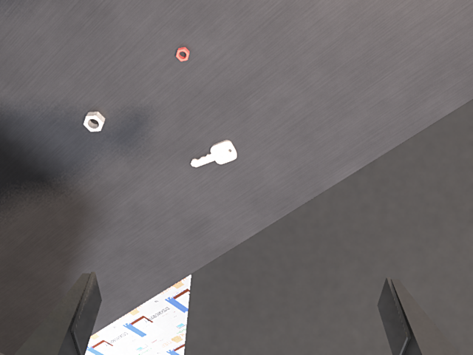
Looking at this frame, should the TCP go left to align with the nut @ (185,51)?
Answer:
Yes
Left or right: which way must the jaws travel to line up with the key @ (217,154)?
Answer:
left
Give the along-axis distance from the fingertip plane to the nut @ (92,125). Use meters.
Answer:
0.270
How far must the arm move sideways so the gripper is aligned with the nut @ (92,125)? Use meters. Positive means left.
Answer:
+0.139
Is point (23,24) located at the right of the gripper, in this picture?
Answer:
No
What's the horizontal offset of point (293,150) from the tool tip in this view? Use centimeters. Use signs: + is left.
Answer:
-5.4
